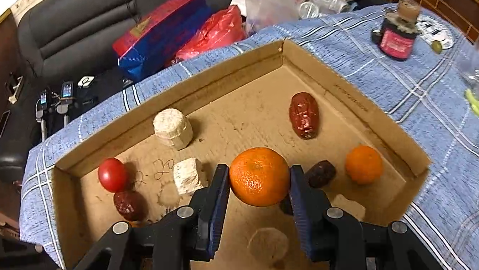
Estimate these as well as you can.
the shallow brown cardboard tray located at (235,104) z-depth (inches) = 8.9
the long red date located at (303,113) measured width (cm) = 2.7
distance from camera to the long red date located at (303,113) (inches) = 7.5
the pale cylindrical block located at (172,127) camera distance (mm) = 176
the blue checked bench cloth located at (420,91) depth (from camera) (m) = 0.228
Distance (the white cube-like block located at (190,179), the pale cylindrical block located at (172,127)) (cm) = 5.0
